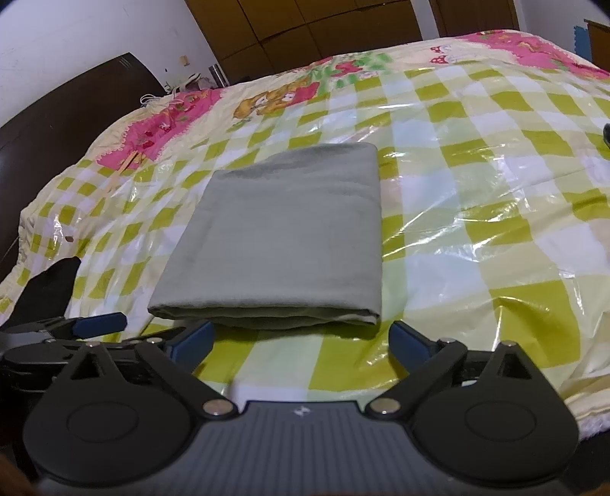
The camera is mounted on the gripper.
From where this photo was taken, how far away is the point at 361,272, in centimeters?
approx. 19.1 cm

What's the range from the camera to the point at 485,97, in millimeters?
approx. 307 mm

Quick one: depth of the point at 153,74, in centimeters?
approx. 140.0 cm

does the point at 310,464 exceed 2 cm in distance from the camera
yes

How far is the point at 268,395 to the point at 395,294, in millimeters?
approx. 109 mm

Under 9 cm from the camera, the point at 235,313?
no

